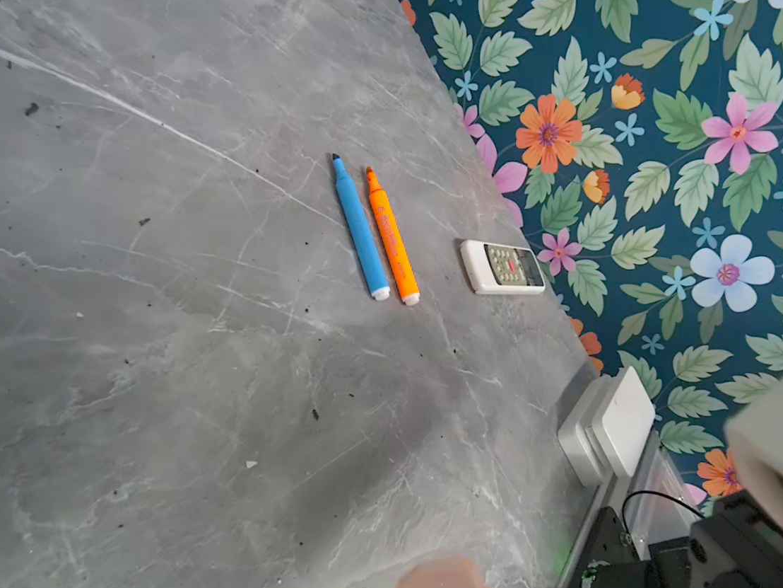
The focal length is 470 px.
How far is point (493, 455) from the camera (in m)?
0.417
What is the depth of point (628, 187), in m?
0.597
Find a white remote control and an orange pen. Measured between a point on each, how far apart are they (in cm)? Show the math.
White remote control: at (501, 268), depth ~ 50.4 cm
Orange pen: at (378, 197), depth ~ 40.7 cm
Gap in the image plane ~ 12.3 cm
Depth gap = 50.4 - 40.7 = 9.7 cm
Total distance = sqrt(gap in the image plane**2 + depth gap**2) = sqrt(12.3**2 + 9.7**2) = 15.7 cm
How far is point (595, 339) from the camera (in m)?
0.690
